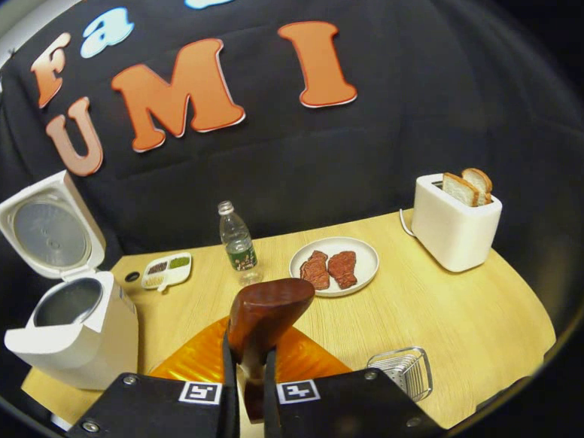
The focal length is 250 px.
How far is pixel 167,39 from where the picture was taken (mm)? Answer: 421 millimetres
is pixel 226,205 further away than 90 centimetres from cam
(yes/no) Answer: no
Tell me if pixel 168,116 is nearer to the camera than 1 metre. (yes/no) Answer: yes
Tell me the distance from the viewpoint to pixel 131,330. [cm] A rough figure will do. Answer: 34 centimetres
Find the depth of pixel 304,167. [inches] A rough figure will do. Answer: 26 inches
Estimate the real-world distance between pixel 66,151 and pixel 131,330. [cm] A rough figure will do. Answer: 74 centimetres
